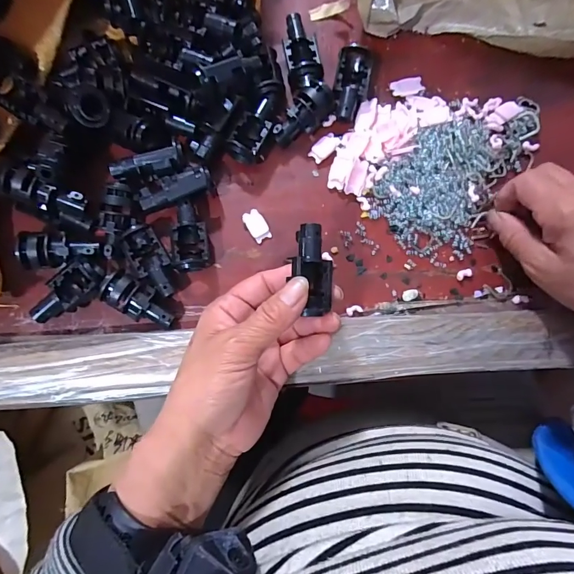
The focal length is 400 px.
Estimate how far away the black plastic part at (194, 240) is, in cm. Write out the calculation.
Edges: (185, 201), (193, 271)
True size ~ 5.1 cm
Apparent size = sqrt((193 - 185)**2 + (271 - 201)**2) = 70 px
Distance from the camera = focal length * true size / apparent size = 400 * 5.1 / 70 = 29.1 cm
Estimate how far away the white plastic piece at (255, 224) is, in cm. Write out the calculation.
Edges: (244, 213), (261, 243)
True size ~ 2.6 cm
Apparent size = sqrt((261 - 244)**2 + (243 - 213)**2) = 34 px
Distance from the camera = focal length * true size / apparent size = 400 * 2.6 / 34 = 30.6 cm
